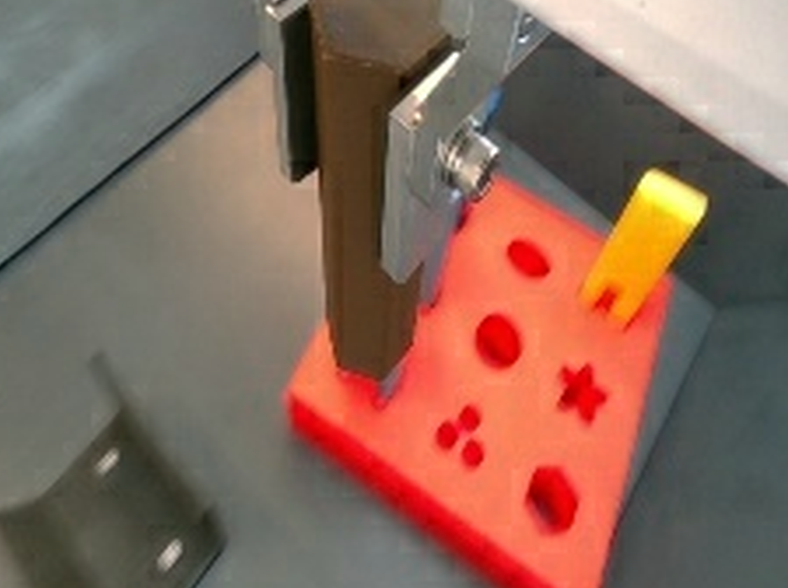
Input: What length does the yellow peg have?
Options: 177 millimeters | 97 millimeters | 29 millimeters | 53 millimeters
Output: 97 millimeters
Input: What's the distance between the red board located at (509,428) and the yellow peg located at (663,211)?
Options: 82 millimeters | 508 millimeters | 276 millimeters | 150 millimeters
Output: 150 millimeters
